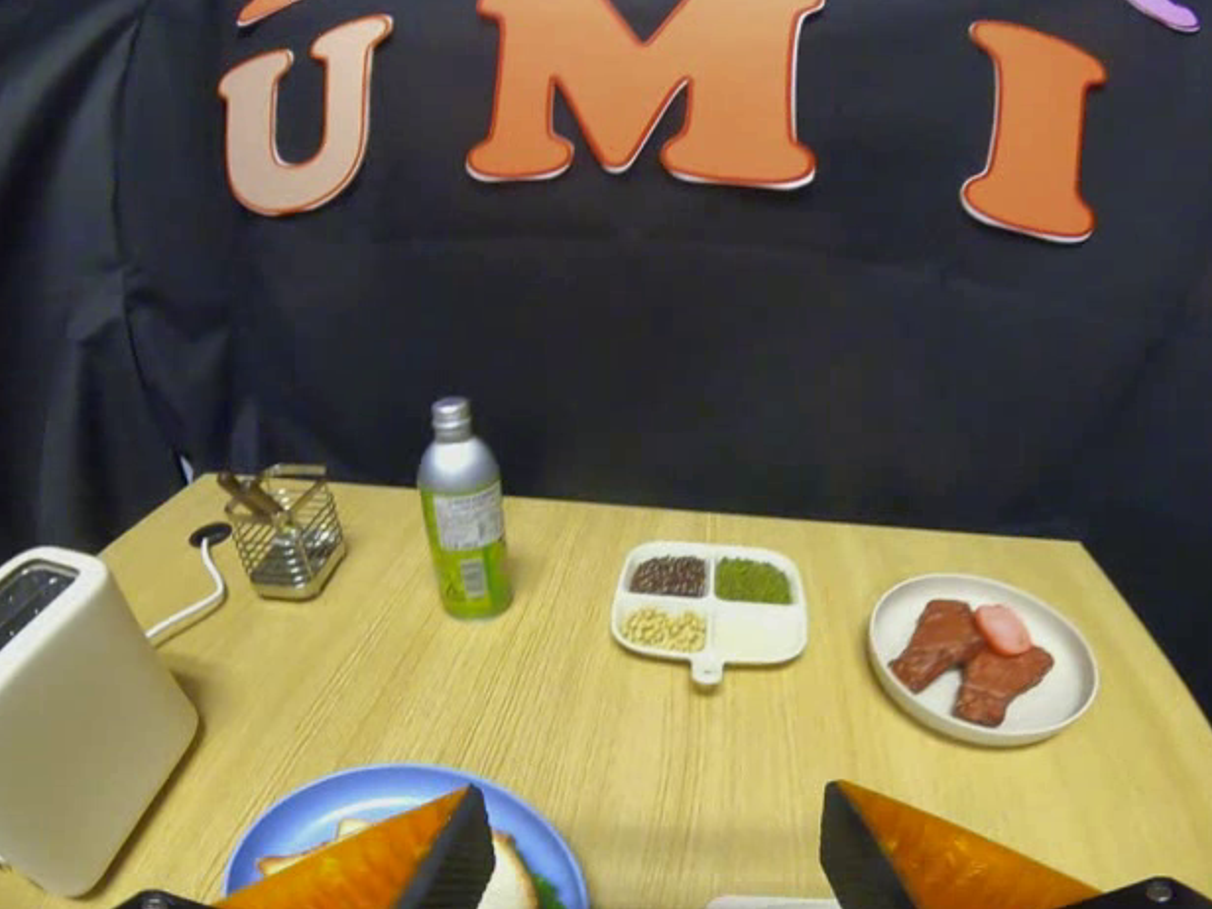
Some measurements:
Query: need width of the small white tray seen at [750, 632]
Answer in a sentence.
Result: The width across the small white tray seen at [750, 632] works out to 6.4 inches.
Query: What's the range from the camera to the small white tray seen at [750, 632]? Answer in a sentence.
Result: From the lens, the small white tray seen at [750, 632] is about 19.6 inches away.
Query: what is distance between the small white tray seen at [750, 632] and the bottle seen at [461, 475]
Reply in plain English.
Result: Straight-line distance, the small white tray seen at [750, 632] to the bottle seen at [461, 475]: 10.2 inches.
Query: Give me the depth of the bottle. Answer in a sentence.
Result: From the viewpoint of this photo, the bottle is 17.8 inches away.
Query: Report the depth value at the blue plate. Answer in a sentence.
Result: Along the camera's viewing axis, the blue plate is 12.9 inches out.
